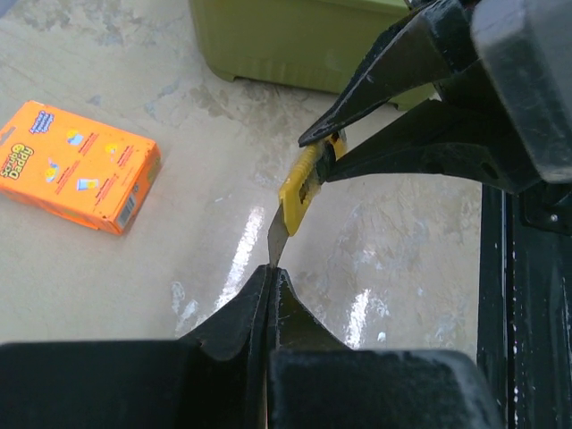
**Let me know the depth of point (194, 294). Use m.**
0.365 m, roughly.

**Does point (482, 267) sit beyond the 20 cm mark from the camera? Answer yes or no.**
Yes

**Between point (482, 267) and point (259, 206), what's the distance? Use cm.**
Around 28.0 cm.

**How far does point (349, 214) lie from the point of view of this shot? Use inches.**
The camera is 16.8 in from point (349, 214).

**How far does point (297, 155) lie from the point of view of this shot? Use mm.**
Maybe 451 mm.

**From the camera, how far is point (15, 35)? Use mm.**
I'd say 470 mm.

